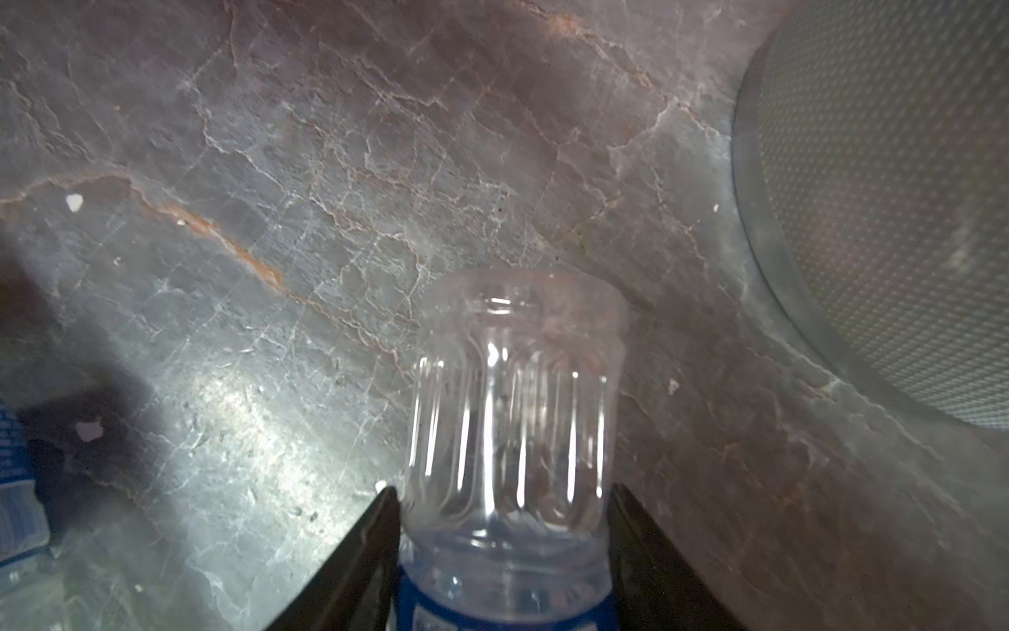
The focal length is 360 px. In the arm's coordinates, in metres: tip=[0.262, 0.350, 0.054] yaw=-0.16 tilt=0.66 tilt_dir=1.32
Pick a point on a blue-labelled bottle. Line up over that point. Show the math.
Blue-labelled bottle: at (510, 393)
Spot straight below the gripper: (487, 473)
Error right in the picture ≈ 0.008 m
Error up in the picture ≈ 0.027 m
Picture right, in the arm's axes = (cos(yaw), sin(yaw)) = (cos(-0.16), sin(-0.16)) = (0.987, -0.159)
Picture up, in the arm's axes = (-sin(yaw), cos(yaw)) = (0.159, 0.987)
Move = error right * picture right + error up * picture up = 0.008 * (0.987, -0.159) + 0.027 * (0.159, 0.987) = (0.012, 0.025) m
New position = tip + move = (0.262, 0.350) + (0.012, 0.025) = (0.274, 0.375) m
Distance to move = sqrt(0.012^2 + 0.025^2) = 0.028 m
Lined up before the move (within 0.02 m)? 0.028 >= 0.02, so no
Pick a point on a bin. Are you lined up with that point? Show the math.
Bin: at (884, 208)
Spot straight below the gripper: (487, 473)
Error right in the picture ≈ 0.124 m
Error up in the picture ≈ 0.082 m
Picture right, in the arm's axes = (cos(yaw), sin(yaw)) = (cos(-0.16), sin(-0.16)) = (0.987, -0.159)
Picture up, in the arm's axes = (-sin(yaw), cos(yaw)) = (0.159, 0.987)
Move = error right * picture right + error up * picture up = 0.124 * (0.987, -0.159) + 0.082 * (0.159, 0.987) = (0.135, 0.061) m
New position = tip + move = (0.262, 0.350) + (0.135, 0.061) = (0.397, 0.411) m
Distance to move = sqrt(0.135^2 + 0.061^2) = 0.148 m
Lined up (within 0.02 m)? 0.148 >= 0.02, so no
